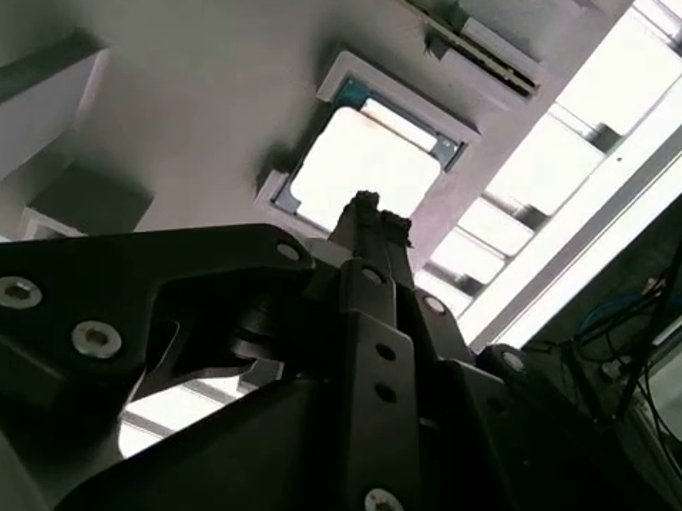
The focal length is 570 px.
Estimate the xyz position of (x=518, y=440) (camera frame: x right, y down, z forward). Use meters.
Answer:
(0.028, 0.029, 0.087)

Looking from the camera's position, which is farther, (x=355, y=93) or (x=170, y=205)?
(x=170, y=205)

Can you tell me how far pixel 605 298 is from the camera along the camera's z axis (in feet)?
4.154

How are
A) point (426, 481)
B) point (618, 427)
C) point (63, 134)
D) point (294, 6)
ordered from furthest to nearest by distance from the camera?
point (618, 427)
point (63, 134)
point (294, 6)
point (426, 481)

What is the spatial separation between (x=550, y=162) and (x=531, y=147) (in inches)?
0.42

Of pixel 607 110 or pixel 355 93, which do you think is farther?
pixel 607 110

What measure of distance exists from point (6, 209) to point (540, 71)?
206mm

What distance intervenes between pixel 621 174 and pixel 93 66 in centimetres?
20.0

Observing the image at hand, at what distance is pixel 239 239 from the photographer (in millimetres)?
111

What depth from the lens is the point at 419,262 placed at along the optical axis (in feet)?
0.775

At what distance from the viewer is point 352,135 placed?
194 millimetres

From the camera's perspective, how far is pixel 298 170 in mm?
200

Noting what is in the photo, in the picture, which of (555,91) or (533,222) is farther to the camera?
(533,222)

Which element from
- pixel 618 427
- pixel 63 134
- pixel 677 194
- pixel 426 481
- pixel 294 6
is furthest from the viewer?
pixel 618 427

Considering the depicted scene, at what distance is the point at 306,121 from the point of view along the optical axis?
20.6cm

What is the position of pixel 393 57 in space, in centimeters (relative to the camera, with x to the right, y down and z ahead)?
(1.8, -6.7, 19.5)

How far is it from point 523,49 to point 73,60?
0.479 feet

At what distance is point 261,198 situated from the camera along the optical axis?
8.19 inches

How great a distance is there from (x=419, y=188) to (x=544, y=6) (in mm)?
71

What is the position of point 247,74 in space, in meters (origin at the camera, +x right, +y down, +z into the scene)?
(-0.033, -0.063, 0.197)

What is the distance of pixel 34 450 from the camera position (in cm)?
6.6

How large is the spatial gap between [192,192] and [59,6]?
76mm

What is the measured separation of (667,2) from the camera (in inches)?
7.63
